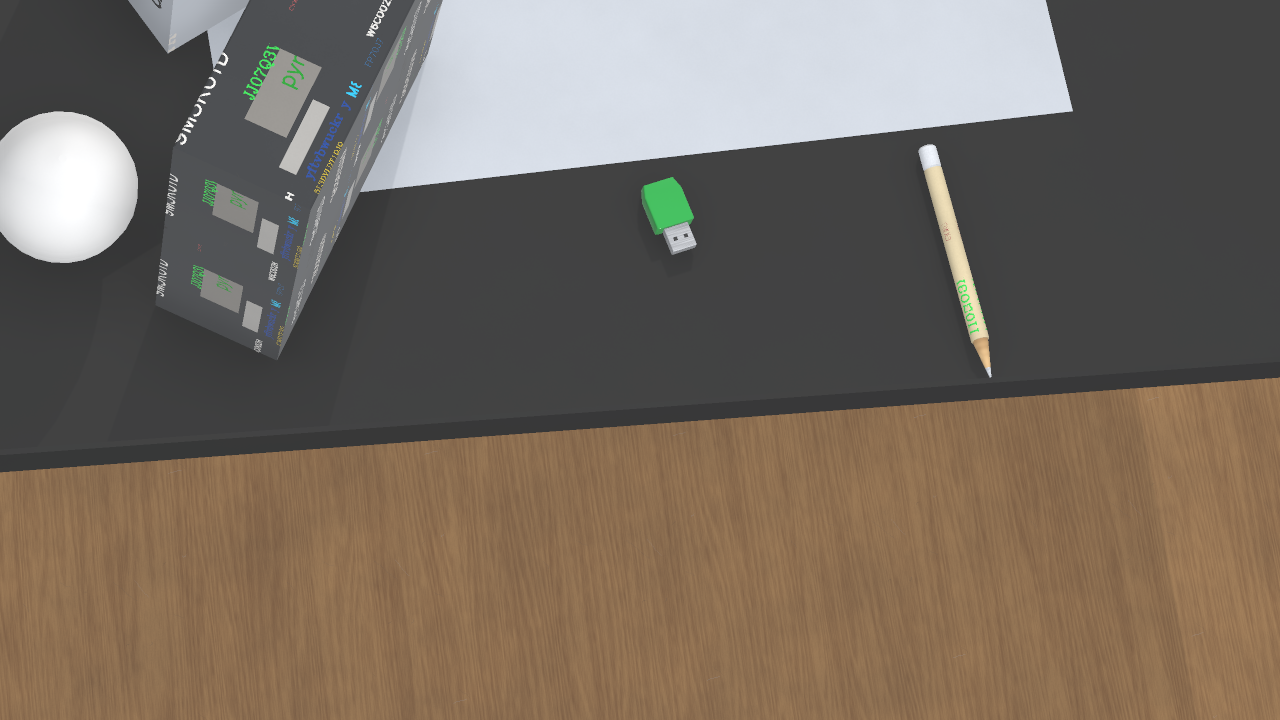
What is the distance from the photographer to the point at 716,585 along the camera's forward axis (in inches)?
92.62

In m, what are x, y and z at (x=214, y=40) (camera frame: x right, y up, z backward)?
(-0.197, 0.148, -1.544)

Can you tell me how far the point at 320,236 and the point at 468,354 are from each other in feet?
0.383

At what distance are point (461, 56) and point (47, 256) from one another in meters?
0.225

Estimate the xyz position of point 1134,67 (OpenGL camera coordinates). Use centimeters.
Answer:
(24.1, 14.2, -162.4)

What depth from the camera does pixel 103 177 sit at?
4.749 ft

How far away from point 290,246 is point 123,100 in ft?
0.645

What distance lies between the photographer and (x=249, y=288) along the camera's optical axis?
143.0 cm

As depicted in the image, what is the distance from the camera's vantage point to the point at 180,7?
58.91 inches

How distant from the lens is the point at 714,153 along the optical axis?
5.149 feet

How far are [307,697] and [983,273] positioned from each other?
33.34 inches

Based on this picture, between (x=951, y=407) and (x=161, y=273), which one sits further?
(x=951, y=407)

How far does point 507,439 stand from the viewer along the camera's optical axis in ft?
7.746

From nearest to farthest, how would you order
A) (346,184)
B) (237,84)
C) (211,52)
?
(237,84) → (346,184) → (211,52)

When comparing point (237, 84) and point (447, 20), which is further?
point (447, 20)

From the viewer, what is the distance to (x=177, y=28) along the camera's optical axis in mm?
1517

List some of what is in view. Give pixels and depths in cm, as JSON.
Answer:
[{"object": "ball", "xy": [65, 187], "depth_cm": 143.9}]

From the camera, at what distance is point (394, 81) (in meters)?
1.445
